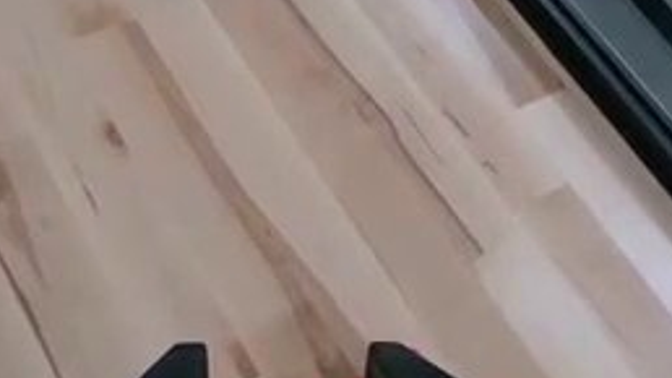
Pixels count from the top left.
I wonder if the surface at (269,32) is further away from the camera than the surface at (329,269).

Yes.

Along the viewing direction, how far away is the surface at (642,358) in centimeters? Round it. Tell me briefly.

It's 47 cm away.

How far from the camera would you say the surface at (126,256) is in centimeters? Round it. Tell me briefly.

42 cm, roughly.

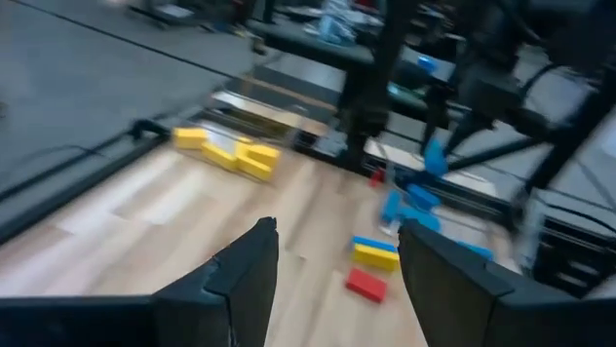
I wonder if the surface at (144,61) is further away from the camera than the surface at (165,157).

Yes.

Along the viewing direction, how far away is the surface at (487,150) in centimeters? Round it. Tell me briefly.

It's 61 cm away.

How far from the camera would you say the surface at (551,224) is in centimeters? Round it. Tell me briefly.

67 cm, roughly.

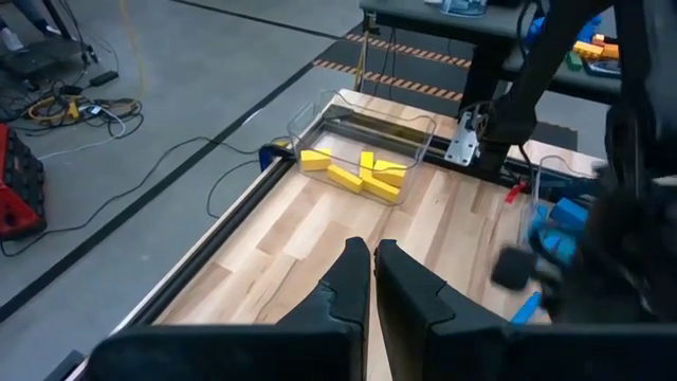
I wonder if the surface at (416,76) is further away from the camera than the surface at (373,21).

Yes.

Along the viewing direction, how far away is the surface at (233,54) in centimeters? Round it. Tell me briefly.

It's 299 cm away.

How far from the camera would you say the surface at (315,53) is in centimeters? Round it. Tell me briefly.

300 cm, roughly.

